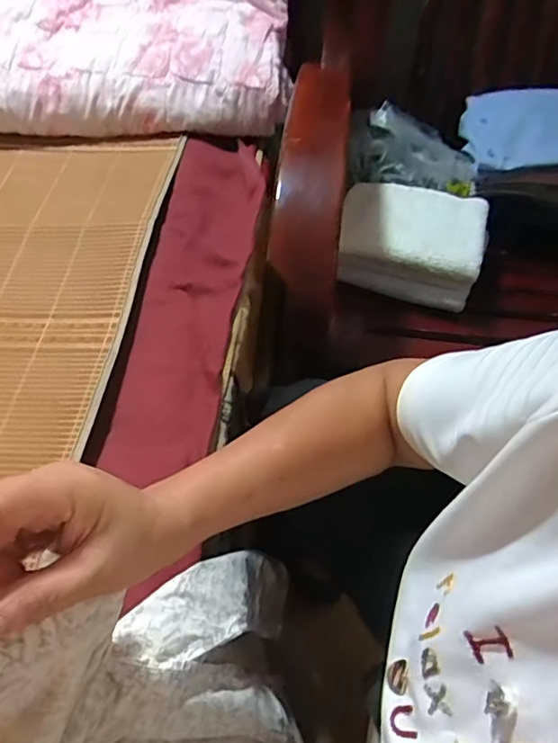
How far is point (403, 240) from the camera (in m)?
0.759
